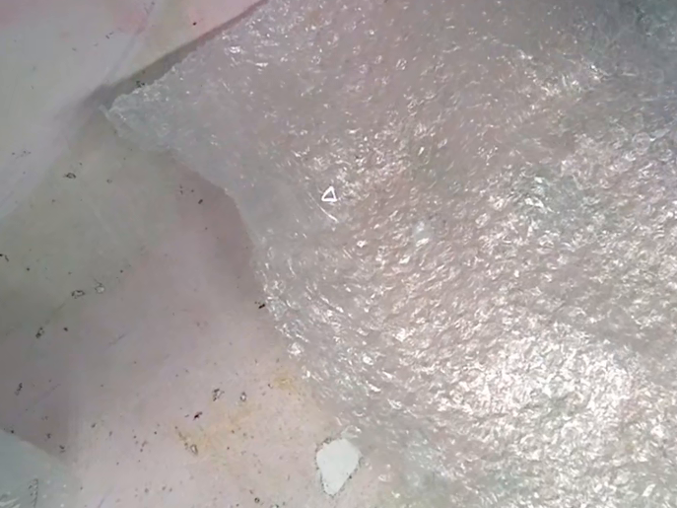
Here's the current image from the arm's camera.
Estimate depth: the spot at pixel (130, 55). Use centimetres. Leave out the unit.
30.2
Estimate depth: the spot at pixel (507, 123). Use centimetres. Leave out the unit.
30.1
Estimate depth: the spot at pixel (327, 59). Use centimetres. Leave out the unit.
30.4
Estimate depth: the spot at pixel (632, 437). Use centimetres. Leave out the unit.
27.6
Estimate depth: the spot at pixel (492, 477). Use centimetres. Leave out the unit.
27.1
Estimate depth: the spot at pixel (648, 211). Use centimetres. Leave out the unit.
29.6
